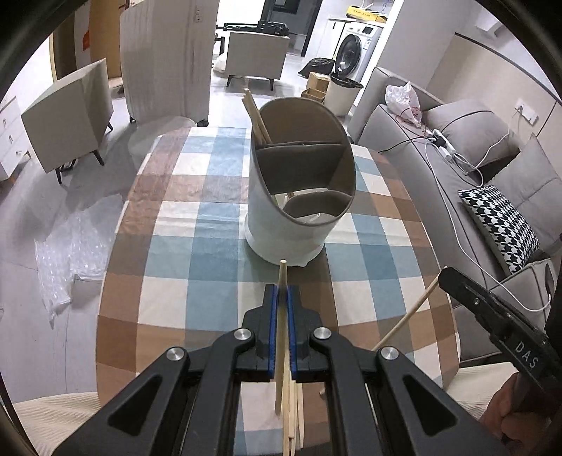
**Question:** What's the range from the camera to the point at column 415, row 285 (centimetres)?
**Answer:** 31.7

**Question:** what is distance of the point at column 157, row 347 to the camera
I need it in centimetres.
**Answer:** 19.8

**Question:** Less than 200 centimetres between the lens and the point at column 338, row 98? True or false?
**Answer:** True.

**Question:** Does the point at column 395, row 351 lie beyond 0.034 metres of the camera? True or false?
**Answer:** True.

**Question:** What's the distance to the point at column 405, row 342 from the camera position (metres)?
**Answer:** 0.260

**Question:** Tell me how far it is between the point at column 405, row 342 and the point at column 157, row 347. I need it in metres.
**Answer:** 0.336

